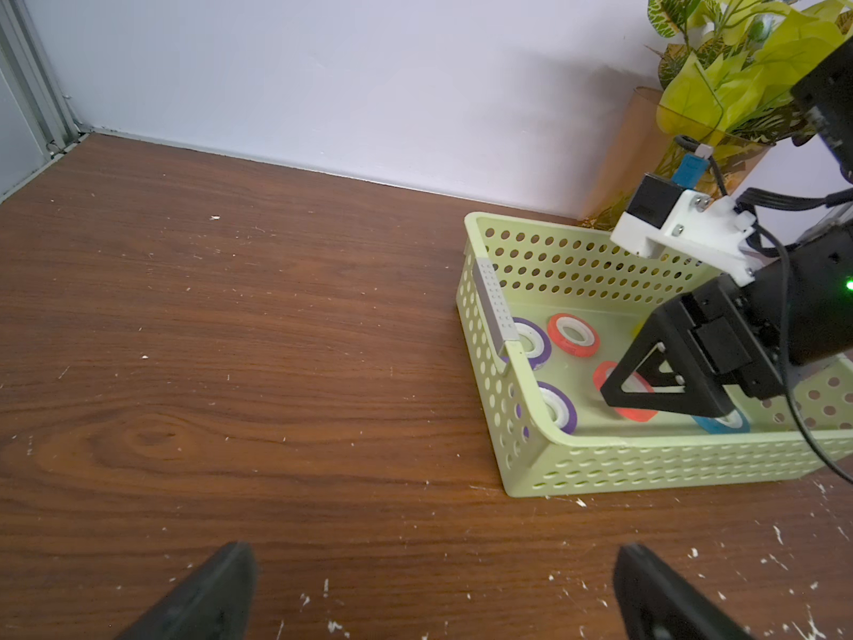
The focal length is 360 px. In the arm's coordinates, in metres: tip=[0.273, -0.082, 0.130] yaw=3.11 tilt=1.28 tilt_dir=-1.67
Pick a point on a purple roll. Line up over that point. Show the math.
Purple roll: pixel (529, 329)
Where the gripper would land: (380, 635)
Offset right in the image ≈ 0.118 m
Offset up in the image ≈ 0.223 m
Image right, in the arm's axes = (cos(yaw), sin(yaw)) = (cos(3.11), sin(3.11)) = (-1.000, 0.032)
Image up, in the arm's axes = (-sin(yaw), cos(yaw)) = (-0.032, -1.000)
Move = offset right × image right + offset up × image up = 0.118 × (-1.000, 0.032) + 0.223 × (-0.032, -1.000) = (-0.125, -0.219) m
Goal = tip + move = (0.273, -0.082) + (-0.125, -0.219) = (0.148, -0.301) m
Length of the move = √((-0.125)² + (-0.219)²) = 0.252 m
Already lined up (within 0.02 m)? 0.252 ≥ 0.02, so no
